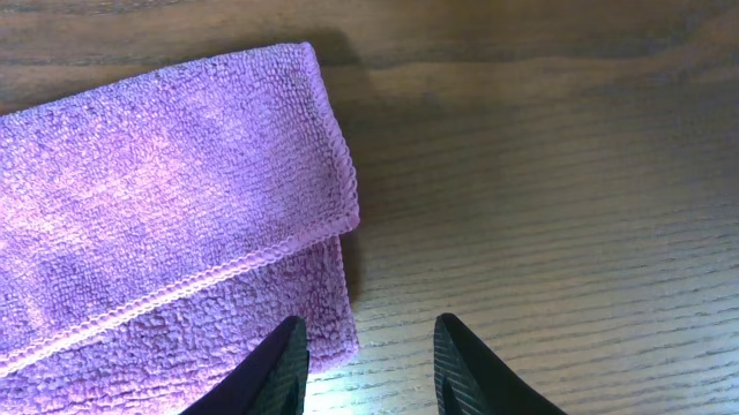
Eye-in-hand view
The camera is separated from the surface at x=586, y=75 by 6 inches.
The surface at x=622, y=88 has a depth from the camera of 6 inches.
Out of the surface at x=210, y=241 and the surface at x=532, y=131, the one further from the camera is the surface at x=532, y=131.
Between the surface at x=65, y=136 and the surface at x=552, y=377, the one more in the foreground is the surface at x=65, y=136.
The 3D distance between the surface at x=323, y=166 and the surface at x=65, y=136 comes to 3 inches.
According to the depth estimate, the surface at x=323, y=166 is 5 inches from the camera.
